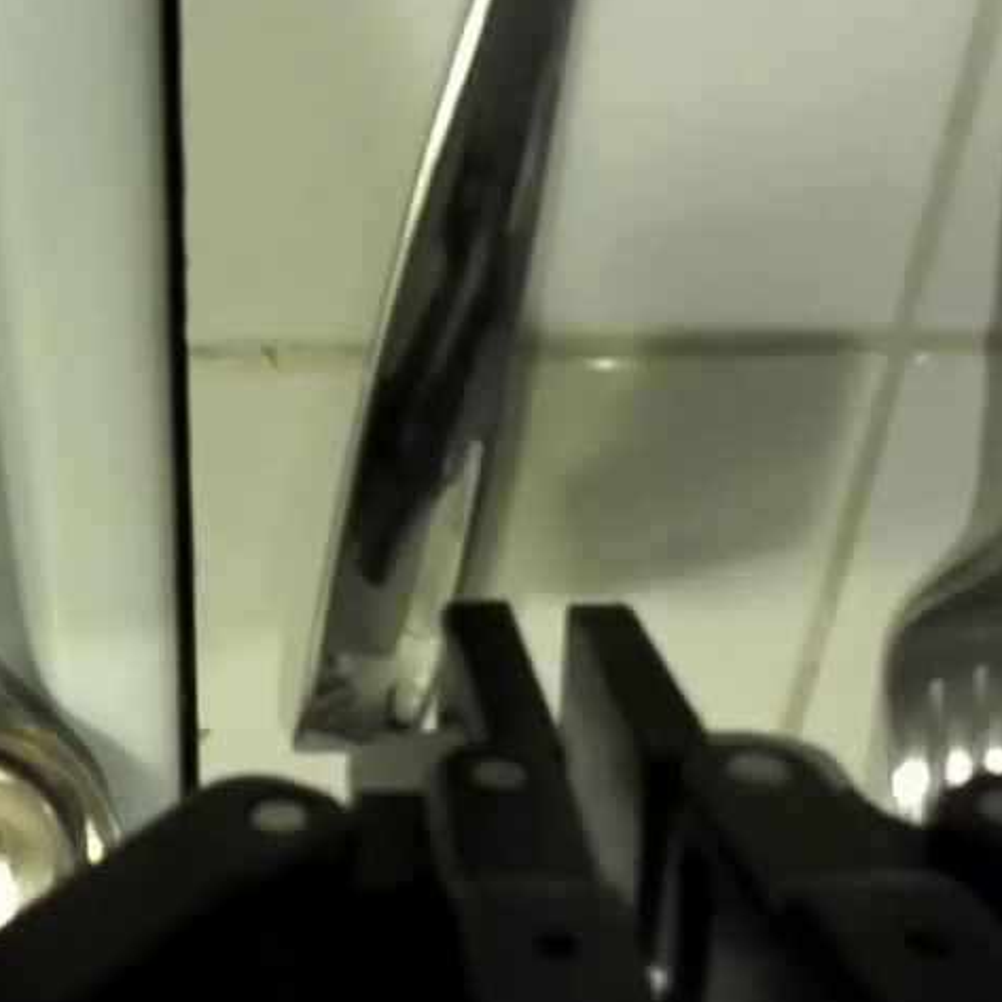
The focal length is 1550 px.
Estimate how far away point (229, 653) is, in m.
0.20
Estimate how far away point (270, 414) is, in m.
0.18
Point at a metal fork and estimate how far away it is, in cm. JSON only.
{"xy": [998, 621], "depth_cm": 19.6}
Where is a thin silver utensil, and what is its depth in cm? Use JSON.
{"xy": [424, 416], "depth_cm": 17.5}
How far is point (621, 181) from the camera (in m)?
0.16
